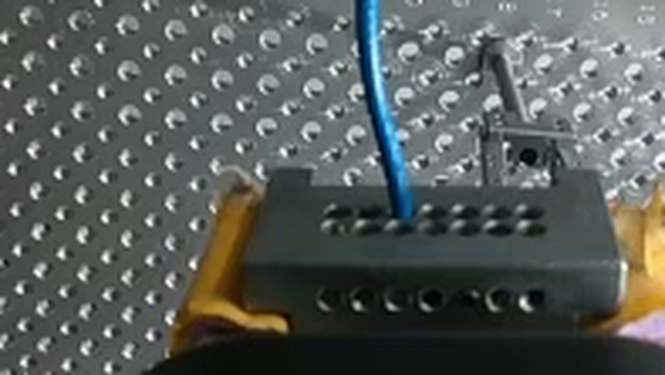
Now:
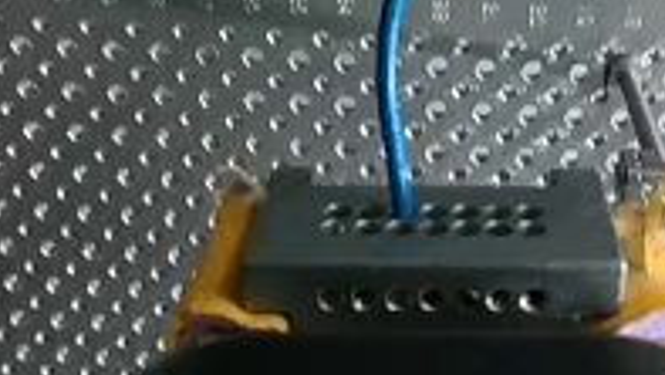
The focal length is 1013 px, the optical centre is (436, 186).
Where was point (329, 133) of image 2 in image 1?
[204, 108]
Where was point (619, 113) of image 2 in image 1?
[492, 97]
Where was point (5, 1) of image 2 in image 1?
out of view
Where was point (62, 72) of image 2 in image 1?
out of view
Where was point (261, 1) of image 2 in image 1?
out of view
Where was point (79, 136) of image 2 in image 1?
out of view
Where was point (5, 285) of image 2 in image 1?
out of view
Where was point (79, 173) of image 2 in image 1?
out of view
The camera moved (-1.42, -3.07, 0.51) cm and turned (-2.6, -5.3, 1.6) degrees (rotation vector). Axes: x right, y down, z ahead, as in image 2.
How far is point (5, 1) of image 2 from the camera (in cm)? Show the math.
Match in image 1: out of view, so can't triangulate
Depth ≈ 43.6 cm
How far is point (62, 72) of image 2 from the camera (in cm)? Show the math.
Match in image 1: out of view, so can't triangulate
Depth ≈ 44.7 cm
